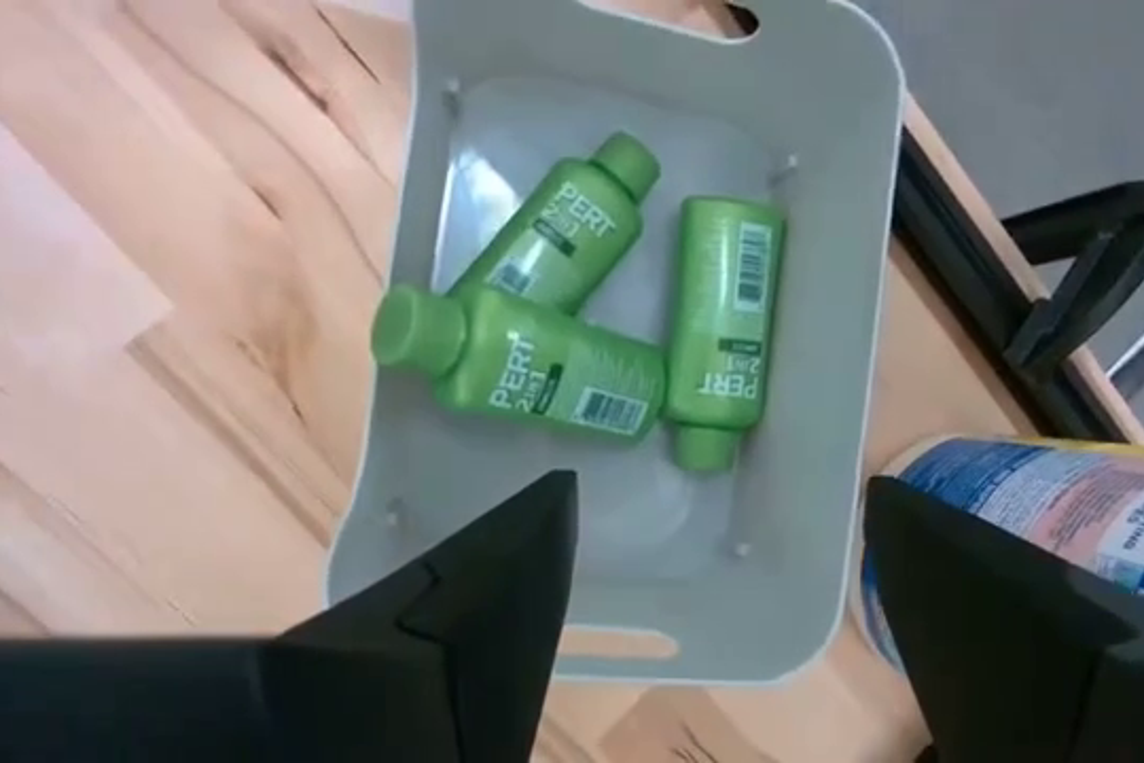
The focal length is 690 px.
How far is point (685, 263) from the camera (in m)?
0.247
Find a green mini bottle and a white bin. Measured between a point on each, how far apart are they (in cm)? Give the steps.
Green mini bottle: at (560, 244), depth ≈ 23.2 cm
White bin: at (763, 113), depth ≈ 25.1 cm
Difference in the image plane ≈ 8.8 cm
Depth difference = 25.1 - 23.2 = 1.9 cm
Distance = √(difference in the image plane² + depth difference²) = √(8.8² + 1.9²) = 9.0 cm
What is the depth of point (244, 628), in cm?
23.5
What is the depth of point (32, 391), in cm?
22.1
